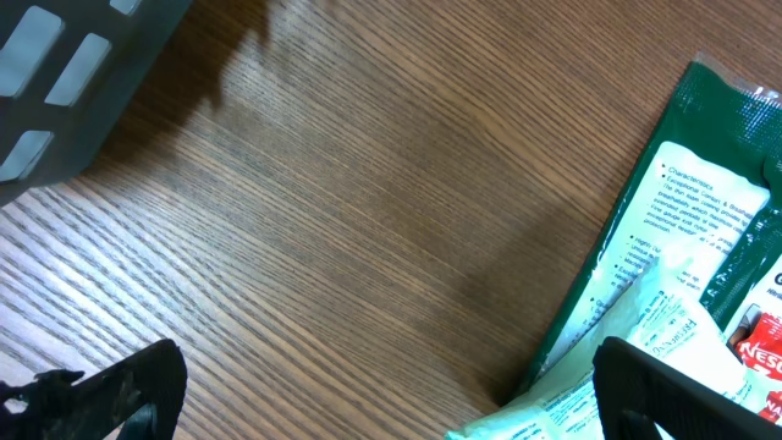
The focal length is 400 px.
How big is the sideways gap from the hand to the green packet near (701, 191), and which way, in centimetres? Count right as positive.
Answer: 13.9
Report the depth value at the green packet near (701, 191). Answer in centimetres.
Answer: 17.6
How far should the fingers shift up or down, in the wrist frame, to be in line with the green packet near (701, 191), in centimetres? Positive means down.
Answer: -0.7
